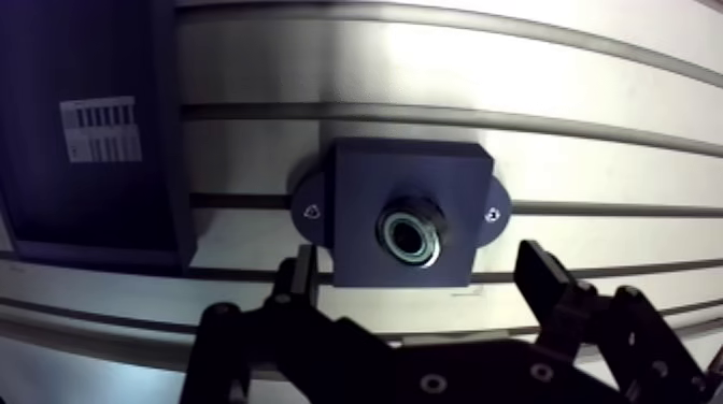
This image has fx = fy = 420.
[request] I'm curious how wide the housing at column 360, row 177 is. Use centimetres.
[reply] approximately 7.8 centimetres
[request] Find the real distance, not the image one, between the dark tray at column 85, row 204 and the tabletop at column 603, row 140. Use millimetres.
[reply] approximately 307 millimetres
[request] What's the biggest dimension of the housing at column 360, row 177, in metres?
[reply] approximately 0.119 metres
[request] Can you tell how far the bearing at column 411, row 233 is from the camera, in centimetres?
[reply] approximately 19.5 centimetres
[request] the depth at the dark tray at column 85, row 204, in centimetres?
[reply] approximately 20.9 centimetres
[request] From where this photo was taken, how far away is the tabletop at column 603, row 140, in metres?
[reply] approximately 0.207 metres
